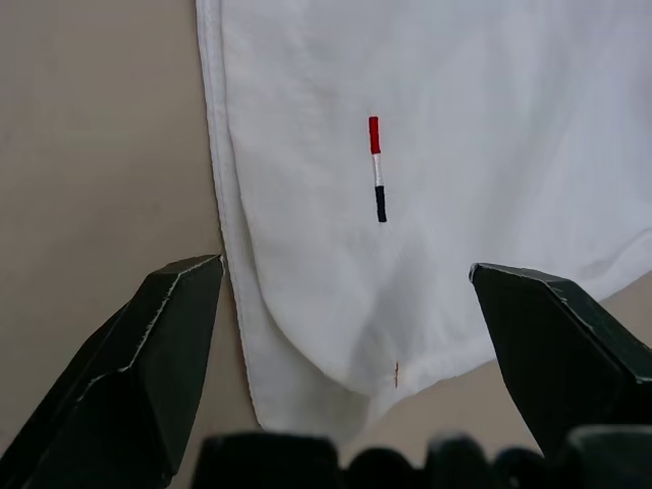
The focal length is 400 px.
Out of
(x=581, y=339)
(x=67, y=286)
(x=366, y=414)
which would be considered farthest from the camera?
(x=366, y=414)

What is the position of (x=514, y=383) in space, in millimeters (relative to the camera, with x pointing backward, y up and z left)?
(-82, -29, -40)

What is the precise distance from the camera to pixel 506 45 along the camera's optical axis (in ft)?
0.576

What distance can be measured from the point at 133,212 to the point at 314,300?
61 millimetres

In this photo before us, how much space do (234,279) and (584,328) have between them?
0.294 feet

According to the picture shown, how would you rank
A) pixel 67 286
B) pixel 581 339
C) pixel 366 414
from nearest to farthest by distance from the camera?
pixel 581 339 → pixel 67 286 → pixel 366 414

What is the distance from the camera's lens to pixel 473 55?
0.164 metres

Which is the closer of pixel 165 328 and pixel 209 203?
pixel 165 328

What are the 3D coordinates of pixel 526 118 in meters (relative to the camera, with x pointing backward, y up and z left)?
(-0.184, 0.057, -0.093)

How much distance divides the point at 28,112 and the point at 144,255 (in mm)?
43

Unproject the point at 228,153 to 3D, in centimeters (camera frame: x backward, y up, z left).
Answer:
(-11.8, 2.6, 2.7)

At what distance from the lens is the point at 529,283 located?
77 millimetres

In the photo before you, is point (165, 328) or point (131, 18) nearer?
point (165, 328)

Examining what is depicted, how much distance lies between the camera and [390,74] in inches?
5.52

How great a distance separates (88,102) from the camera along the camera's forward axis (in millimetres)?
101

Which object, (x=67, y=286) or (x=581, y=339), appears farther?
(x=67, y=286)

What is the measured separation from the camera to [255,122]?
0.389ft

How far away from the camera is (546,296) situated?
7.2 cm

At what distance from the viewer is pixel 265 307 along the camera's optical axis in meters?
0.127

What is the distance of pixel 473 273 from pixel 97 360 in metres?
0.085

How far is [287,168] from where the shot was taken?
4.99 inches

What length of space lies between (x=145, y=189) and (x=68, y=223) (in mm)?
20

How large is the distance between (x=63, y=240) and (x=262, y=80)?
2.68 inches
